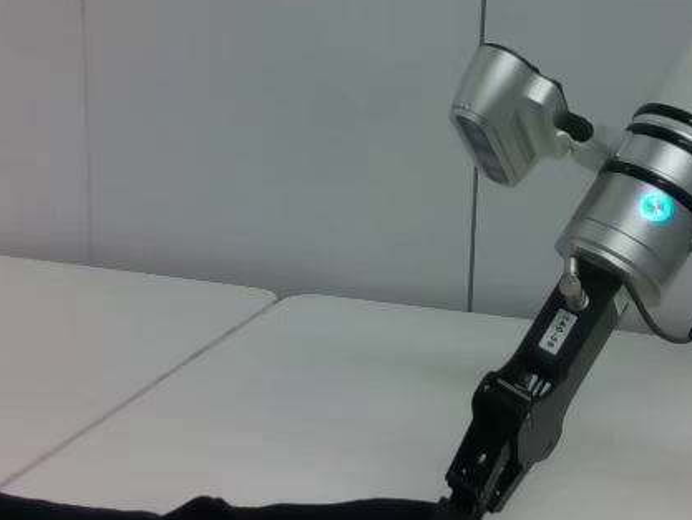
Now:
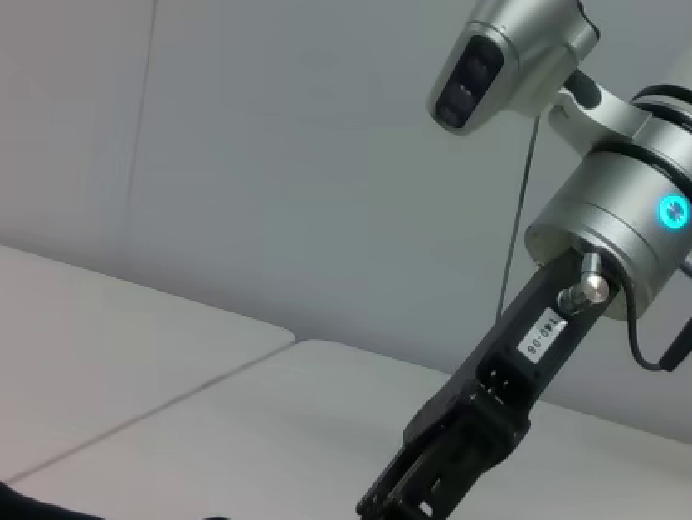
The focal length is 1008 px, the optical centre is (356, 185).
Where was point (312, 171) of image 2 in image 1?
[267, 128]
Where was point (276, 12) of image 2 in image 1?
out of view
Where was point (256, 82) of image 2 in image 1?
[195, 47]
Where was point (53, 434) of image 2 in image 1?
[40, 431]
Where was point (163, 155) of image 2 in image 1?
[115, 135]
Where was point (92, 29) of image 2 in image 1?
[21, 19]
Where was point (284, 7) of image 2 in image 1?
out of view
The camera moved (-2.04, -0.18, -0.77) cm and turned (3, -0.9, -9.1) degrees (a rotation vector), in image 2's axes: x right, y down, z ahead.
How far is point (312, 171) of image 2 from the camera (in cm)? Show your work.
Same point in image 1: (267, 128)
Lens distortion: small
With the camera's turn undone = (267, 128) rotated by (-3, 0.9, 9.1) degrees = (289, 169)
Disparity in x = 289 - 312 = -23 px
Pixels from centre = 289 - 356 = -67 px
Depth = (focal length · move right - pixels from centre · move ahead) / disparity = (1008 · (-2.04) - (-67) · (-0.77)) / (-23) = (-2056.32 - 51.59) / (-23) = -2107.91 / (-23) = 91.6 cm
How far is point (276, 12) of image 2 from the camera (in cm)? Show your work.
Same point in image 1: out of view, so can't triangulate
Depth by eye ≈ 91.8 cm
